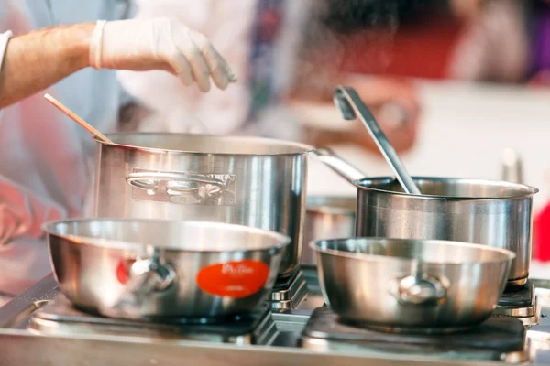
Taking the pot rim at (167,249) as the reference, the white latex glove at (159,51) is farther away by 0.47 meters.
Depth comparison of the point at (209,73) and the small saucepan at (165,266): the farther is the point at (209,73).
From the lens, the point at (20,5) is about 1.93 meters away.
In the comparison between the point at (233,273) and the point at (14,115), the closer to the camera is the point at (233,273).
